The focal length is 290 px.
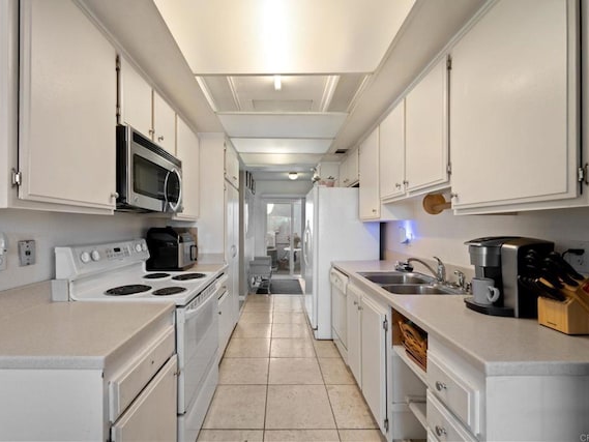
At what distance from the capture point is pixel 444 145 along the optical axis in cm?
163

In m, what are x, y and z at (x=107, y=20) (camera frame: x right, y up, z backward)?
(-0.91, 0.97, -1.36)

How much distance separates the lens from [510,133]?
1196 millimetres

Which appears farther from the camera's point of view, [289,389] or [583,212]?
[289,389]

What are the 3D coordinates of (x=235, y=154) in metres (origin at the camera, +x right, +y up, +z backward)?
(-0.78, 0.87, -3.76)

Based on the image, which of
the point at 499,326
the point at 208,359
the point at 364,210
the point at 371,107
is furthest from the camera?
the point at 364,210

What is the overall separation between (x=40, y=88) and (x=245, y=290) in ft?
14.1

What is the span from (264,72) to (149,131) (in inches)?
32.8

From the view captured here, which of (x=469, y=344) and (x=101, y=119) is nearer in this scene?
(x=469, y=344)

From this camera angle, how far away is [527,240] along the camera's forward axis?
1.24 m

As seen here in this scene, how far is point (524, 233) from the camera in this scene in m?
1.48

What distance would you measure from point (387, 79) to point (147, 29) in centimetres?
147

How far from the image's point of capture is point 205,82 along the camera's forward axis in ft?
7.51

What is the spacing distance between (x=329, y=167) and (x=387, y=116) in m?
2.00

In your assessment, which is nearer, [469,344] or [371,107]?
[469,344]

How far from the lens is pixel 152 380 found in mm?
1147

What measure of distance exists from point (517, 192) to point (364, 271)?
148 centimetres

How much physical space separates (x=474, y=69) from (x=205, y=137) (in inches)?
96.9

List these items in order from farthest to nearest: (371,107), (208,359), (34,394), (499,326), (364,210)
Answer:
(364,210) → (371,107) → (208,359) → (499,326) → (34,394)

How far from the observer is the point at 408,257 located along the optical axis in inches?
109

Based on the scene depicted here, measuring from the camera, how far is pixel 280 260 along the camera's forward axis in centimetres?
755

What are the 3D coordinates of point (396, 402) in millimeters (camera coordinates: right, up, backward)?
(568, -1013, -1657)

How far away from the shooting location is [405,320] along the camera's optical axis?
5.58ft
